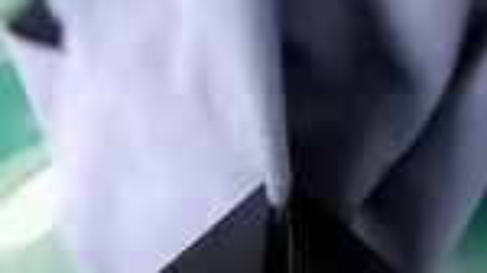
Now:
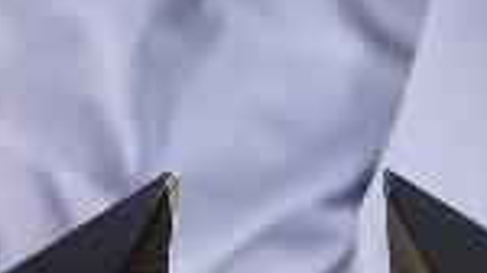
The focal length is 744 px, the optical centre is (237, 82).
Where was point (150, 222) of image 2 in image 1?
on the gripper
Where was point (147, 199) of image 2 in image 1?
on the gripper
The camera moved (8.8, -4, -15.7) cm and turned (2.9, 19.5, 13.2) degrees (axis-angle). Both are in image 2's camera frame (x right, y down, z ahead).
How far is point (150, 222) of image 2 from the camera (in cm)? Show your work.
In image 1: it moves with the camera, so can't triangulate
Depth ≈ 14.4 cm
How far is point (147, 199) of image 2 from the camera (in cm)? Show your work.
In image 1: it moves with the camera, so can't triangulate
Depth ≈ 15.0 cm
